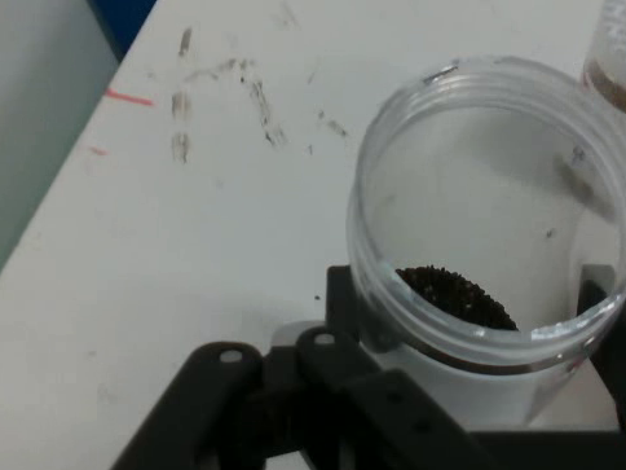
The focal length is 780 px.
camera-to-spot at pixel (x=154, y=469) distance: 10.9 centimetres.
the spot at pixel (x=20, y=106)/the spot at pixel (x=71, y=297) farther from lens: The spot at pixel (x=20, y=106).
camera proximity the spot at pixel (x=100, y=44) vs the spot at pixel (x=450, y=360): The spot at pixel (x=450, y=360).
range to the spot at pixel (x=303, y=7): 50.3 centimetres.
measured depth of the spot at pixel (x=273, y=281): 41.2 centimetres.
